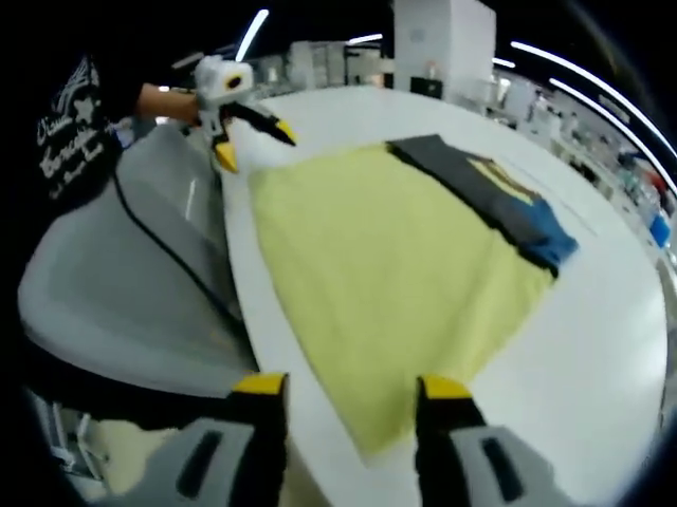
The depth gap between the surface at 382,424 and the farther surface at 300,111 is 20.7 inches.
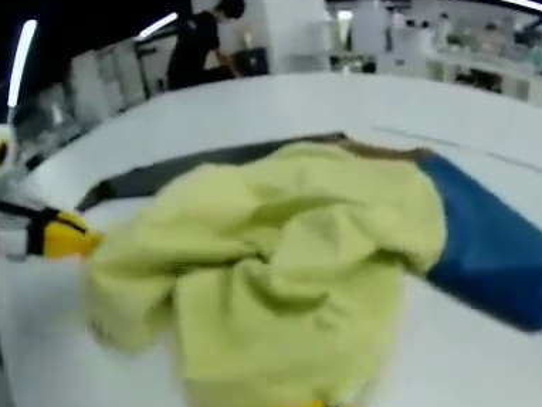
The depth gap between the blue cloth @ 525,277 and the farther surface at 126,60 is 195.0 inches.
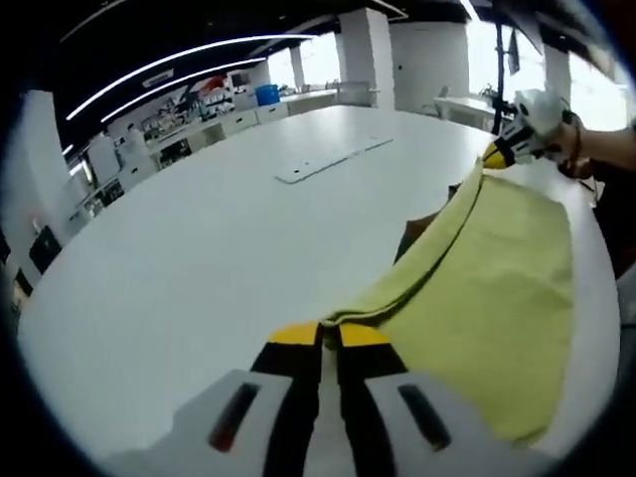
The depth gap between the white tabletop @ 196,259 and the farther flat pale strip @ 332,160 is 6.0 inches.
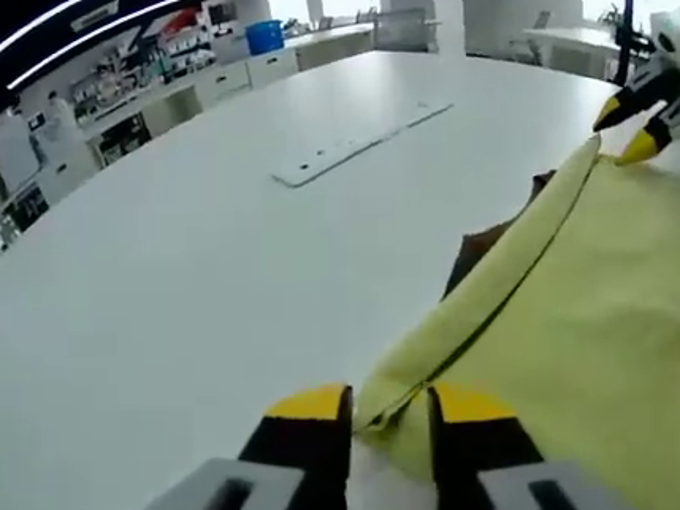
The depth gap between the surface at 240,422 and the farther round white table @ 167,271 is 4.7 inches.
